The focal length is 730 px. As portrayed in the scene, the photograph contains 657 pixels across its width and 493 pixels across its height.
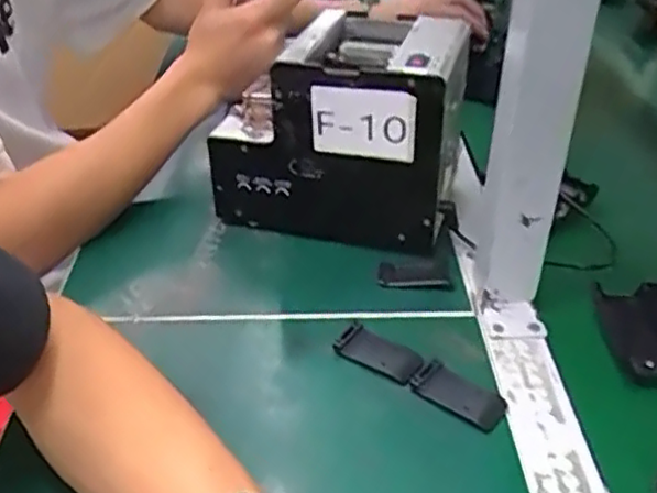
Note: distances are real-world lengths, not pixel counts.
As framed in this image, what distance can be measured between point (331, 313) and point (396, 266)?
6.4 centimetres

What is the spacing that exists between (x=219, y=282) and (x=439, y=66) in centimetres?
22.4

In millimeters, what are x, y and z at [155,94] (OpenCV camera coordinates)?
(-148, -131, 629)

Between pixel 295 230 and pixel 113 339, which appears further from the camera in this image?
pixel 295 230

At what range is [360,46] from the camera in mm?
575

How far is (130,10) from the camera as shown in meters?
0.865

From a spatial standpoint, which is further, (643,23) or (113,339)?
(643,23)

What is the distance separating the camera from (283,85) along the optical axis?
523 millimetres

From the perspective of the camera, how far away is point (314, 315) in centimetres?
51.1

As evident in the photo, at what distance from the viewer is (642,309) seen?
508mm

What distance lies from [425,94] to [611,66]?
68.1cm

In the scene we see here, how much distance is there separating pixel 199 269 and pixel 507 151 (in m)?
0.245

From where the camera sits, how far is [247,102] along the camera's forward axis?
0.577 meters

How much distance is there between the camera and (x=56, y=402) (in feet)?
1.250

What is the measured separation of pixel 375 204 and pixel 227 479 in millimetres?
266

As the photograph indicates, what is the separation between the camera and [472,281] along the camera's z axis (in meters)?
0.531

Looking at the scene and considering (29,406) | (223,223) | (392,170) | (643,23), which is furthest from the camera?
(643,23)

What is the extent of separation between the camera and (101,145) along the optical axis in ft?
2.040

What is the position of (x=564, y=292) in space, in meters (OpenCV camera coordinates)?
(0.166, 0.032, 0.519)

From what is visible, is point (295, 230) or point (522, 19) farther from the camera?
point (295, 230)

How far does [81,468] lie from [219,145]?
0.917ft

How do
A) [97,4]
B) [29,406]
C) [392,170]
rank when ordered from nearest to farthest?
[29,406], [392,170], [97,4]

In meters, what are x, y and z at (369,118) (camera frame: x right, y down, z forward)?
(0.029, -0.090, 0.516)
